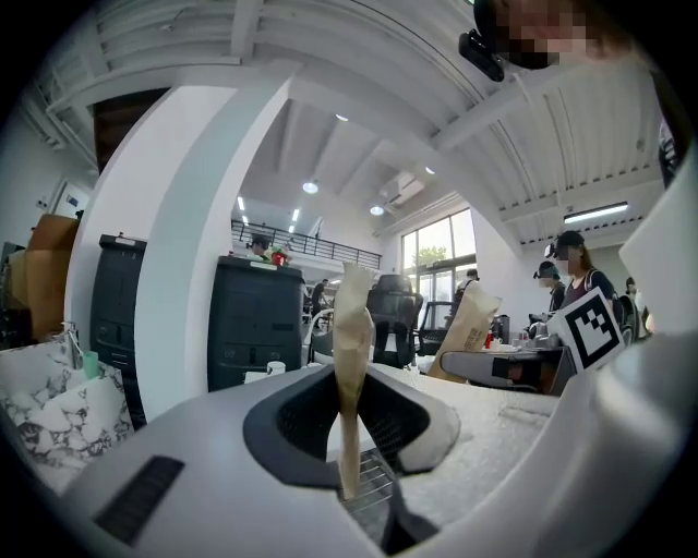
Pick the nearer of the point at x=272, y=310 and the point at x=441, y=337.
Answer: point at x=272, y=310
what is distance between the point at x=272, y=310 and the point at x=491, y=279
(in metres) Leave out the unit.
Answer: 5.2
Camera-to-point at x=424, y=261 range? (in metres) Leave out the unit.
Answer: 6.0
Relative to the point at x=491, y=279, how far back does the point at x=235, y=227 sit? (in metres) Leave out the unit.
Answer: 1.6
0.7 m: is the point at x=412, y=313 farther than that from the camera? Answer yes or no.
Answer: Yes
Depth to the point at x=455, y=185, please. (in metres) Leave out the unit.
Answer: 1.6
